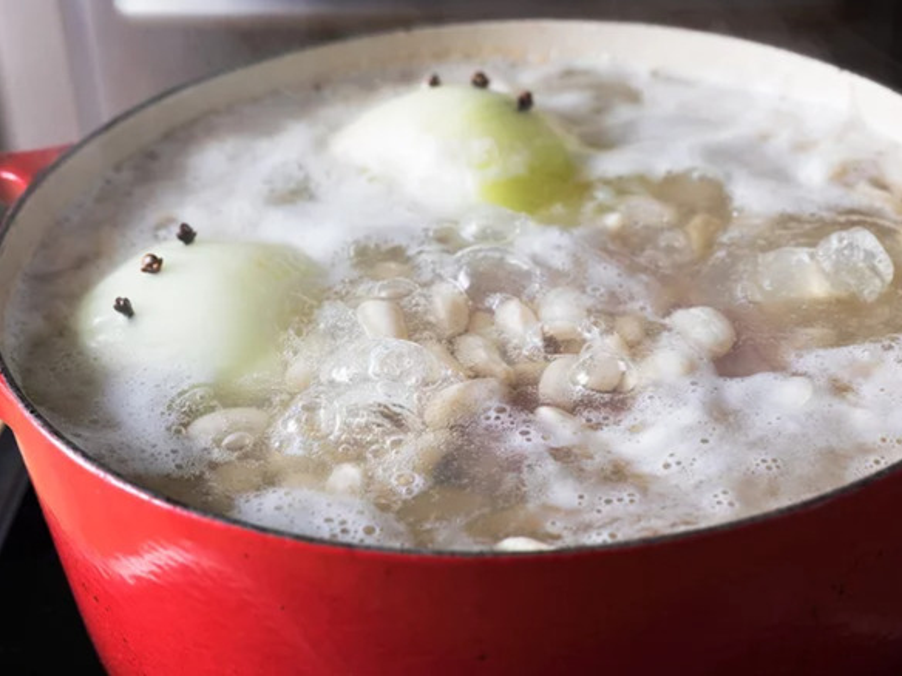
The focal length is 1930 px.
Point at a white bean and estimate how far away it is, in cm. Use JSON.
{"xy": [227, 425], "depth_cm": 46.1}
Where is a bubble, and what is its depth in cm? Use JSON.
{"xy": [495, 273], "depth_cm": 51.3}
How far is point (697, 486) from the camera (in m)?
0.442
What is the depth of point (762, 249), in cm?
52.5
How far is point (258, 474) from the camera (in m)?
0.450
